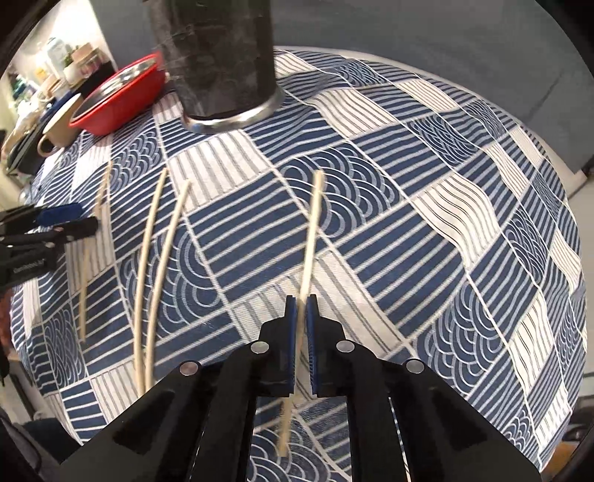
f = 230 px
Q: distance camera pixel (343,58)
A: 25 cm.
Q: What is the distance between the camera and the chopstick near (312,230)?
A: 15 cm.
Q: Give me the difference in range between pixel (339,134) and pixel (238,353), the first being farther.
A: 11 cm.
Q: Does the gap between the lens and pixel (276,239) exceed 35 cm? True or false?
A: False.
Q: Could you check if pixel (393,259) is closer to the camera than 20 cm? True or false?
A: True.
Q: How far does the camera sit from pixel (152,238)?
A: 15 cm.
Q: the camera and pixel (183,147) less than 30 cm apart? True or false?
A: True.
